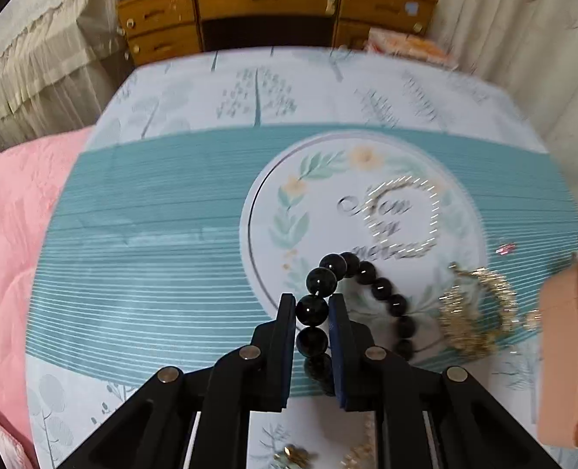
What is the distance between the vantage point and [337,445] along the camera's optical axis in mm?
123

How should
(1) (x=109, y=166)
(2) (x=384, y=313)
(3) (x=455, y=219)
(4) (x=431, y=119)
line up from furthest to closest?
(4) (x=431, y=119) → (1) (x=109, y=166) → (3) (x=455, y=219) → (2) (x=384, y=313)

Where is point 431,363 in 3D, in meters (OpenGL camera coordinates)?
(0.094, -0.087, -0.144)

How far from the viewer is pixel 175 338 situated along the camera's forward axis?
15.5 centimetres

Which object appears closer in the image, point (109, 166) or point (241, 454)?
point (241, 454)

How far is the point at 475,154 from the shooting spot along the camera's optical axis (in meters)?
0.234

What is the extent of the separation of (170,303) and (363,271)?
13.2cm

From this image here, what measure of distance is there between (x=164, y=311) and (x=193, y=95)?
24.3 cm

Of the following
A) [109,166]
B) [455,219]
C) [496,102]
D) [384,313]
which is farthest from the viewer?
[496,102]

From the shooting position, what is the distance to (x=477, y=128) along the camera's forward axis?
25.7 centimetres

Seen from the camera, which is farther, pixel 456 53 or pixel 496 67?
pixel 456 53

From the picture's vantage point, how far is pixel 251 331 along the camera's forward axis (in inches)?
6.23

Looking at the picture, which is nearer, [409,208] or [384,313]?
[384,313]

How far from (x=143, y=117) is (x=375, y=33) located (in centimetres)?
73.1

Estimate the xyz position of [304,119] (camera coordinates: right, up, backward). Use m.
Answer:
(0.014, 0.114, -0.245)

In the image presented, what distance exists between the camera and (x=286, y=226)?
0.629 ft

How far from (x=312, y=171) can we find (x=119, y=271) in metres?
0.176

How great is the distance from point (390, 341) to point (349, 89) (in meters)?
0.269

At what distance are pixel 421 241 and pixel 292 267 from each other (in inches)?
3.97

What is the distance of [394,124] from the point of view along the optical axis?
0.246m

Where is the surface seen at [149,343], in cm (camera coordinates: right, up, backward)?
(-9.7, -7.4, -15.3)

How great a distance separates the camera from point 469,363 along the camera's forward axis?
141 mm

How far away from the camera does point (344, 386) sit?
0.222 feet
